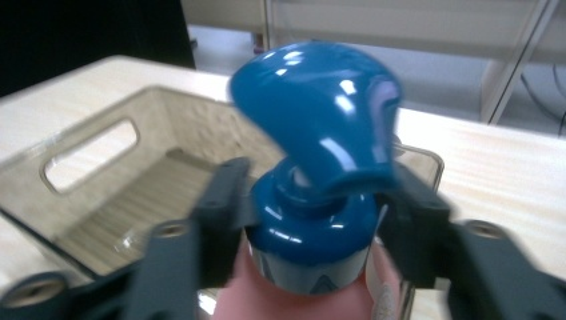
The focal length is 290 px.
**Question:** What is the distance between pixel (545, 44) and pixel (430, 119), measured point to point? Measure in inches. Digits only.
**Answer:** 47.1

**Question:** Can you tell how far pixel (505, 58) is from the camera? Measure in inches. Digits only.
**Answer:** 46.8

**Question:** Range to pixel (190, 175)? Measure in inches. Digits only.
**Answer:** 11.4

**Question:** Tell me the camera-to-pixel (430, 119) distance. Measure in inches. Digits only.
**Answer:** 13.6

